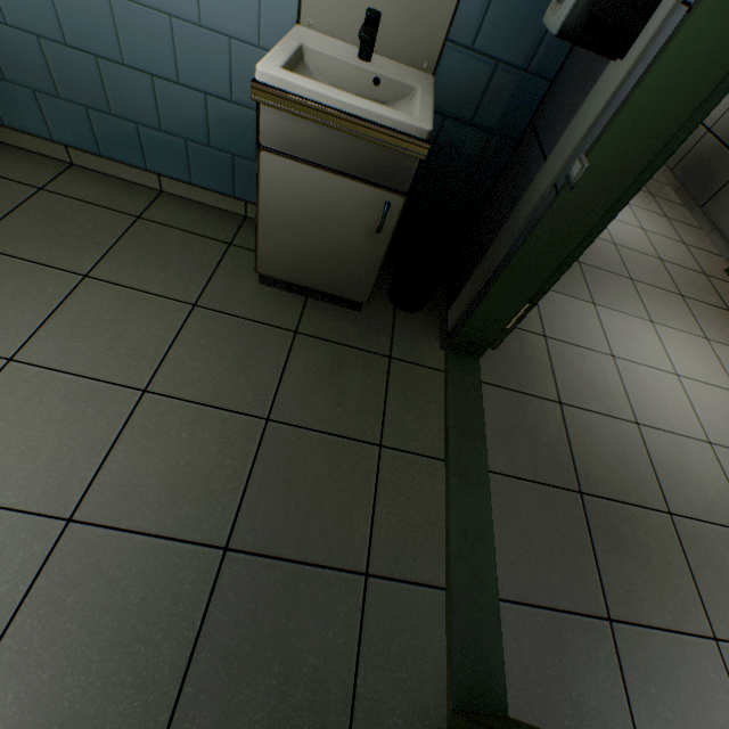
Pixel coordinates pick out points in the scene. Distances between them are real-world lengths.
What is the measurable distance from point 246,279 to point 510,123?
1.50 meters

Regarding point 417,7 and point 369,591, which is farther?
point 417,7

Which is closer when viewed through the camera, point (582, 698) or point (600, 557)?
point (582, 698)

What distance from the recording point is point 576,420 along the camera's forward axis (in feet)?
6.55

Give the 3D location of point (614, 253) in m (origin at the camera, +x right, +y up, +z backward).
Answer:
(2.23, 0.99, -3.26)

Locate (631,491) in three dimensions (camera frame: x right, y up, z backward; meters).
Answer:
(1.33, -0.63, -1.82)

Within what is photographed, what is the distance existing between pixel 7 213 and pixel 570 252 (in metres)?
2.62

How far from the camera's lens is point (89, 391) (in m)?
1.42

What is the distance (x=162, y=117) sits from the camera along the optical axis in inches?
73.6

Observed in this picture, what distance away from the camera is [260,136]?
1.32 m

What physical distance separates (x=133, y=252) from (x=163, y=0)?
1.06 metres

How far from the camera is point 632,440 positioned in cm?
202

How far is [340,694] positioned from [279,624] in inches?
10.5

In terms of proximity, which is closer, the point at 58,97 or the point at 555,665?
the point at 555,665

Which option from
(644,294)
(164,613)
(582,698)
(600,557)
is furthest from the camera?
(644,294)

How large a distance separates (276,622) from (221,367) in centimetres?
100

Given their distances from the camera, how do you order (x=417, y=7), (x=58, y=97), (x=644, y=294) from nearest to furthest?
(x=417, y=7), (x=58, y=97), (x=644, y=294)

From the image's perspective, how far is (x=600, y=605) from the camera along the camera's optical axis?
1462 millimetres

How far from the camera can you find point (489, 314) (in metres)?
1.78

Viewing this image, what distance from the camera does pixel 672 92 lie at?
40.5 inches

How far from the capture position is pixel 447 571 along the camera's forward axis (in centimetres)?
137

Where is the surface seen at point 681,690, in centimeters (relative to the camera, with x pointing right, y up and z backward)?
(118, -122, -136)

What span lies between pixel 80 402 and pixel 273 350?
77 centimetres
